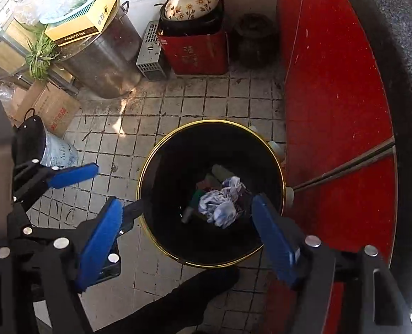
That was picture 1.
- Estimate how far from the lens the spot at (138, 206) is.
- 0.183 m
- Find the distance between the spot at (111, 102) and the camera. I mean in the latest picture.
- 1.031 m
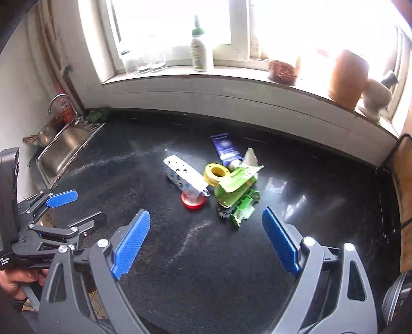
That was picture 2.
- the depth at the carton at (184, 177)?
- 0.324 m
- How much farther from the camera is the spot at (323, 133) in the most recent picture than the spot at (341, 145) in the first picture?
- 0.076 m
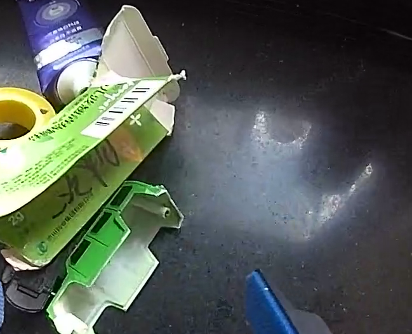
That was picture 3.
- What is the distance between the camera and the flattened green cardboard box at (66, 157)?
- 0.148 m
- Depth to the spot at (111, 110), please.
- 0.168 m
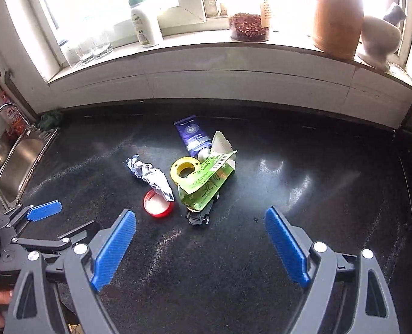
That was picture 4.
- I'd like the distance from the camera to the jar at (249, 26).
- 0.250 m
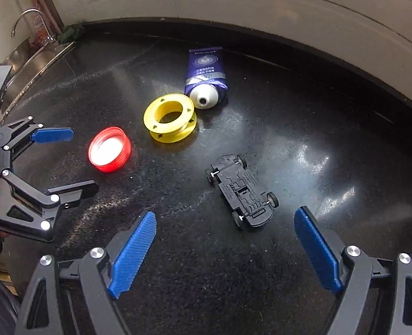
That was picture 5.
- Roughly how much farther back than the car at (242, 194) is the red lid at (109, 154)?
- 0.048 m
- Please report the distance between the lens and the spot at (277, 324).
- 0.118 m
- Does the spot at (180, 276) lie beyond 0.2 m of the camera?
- No
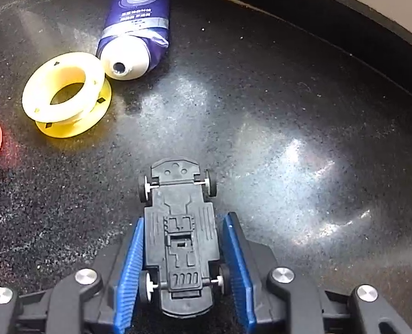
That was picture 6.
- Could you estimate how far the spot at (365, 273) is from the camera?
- 0.129 m
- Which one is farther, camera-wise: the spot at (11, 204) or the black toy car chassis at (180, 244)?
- The spot at (11, 204)
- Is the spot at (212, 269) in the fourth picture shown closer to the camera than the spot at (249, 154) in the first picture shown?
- Yes
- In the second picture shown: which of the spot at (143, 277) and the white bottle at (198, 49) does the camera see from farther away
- The white bottle at (198, 49)
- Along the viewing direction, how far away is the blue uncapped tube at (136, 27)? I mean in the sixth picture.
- 0.180 m
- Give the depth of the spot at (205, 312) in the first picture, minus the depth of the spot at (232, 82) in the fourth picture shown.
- 0.404 m
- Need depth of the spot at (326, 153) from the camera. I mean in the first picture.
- 0.311 m
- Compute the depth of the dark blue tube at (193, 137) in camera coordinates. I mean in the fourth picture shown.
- 0.377 m
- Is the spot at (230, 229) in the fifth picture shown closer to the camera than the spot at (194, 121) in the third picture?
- Yes
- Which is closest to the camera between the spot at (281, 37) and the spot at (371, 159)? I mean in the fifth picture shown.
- The spot at (371, 159)
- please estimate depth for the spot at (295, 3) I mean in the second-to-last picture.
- 0.163 m
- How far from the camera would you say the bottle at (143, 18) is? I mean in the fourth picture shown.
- 0.265 m
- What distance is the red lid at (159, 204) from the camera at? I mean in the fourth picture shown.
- 0.310 m
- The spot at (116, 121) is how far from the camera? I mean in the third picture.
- 0.157 m
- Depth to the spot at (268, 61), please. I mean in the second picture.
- 0.304 m
